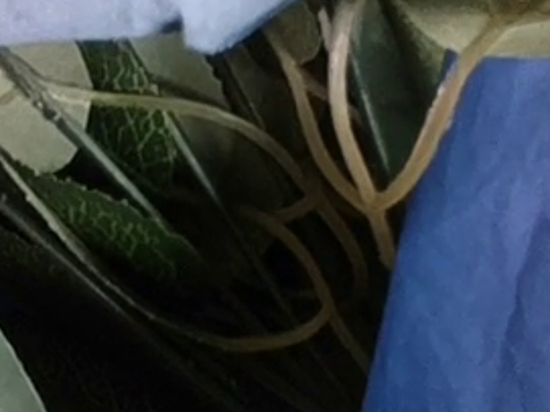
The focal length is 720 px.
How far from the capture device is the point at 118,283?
0.102 meters

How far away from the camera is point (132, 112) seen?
99 millimetres

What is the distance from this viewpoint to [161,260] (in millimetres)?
103

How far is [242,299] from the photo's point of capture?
0.110 m

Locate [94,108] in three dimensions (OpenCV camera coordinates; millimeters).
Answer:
(-25, -14, 96)

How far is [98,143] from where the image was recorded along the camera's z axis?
100 mm

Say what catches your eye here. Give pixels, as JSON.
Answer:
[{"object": "stems", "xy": [305, 262]}]

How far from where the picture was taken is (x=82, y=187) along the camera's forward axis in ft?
0.325

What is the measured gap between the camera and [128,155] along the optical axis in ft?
0.332

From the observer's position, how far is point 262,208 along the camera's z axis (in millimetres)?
109

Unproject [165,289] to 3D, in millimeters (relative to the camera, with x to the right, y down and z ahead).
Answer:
(-16, 12, 105)
